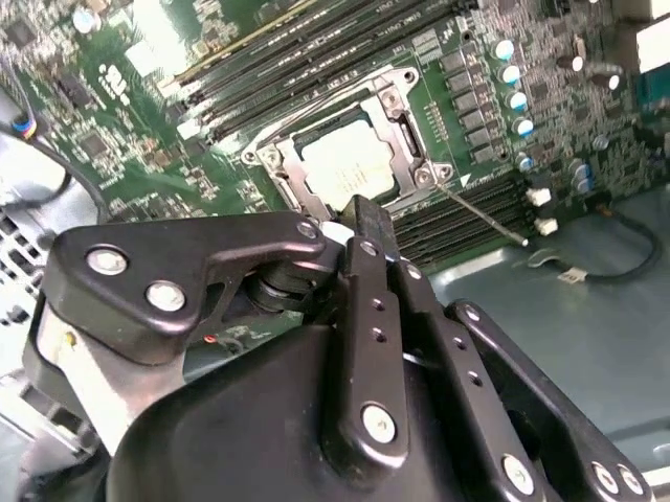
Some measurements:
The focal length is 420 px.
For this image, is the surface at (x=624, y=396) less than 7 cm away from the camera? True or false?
false

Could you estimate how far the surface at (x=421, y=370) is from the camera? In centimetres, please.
9.0 cm

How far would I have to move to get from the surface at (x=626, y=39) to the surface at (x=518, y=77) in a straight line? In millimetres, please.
45 mm

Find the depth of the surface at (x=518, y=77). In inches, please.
8.1 in

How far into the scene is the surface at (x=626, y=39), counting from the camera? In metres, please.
0.183 m

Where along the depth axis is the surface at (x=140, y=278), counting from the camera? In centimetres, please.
7.2 cm

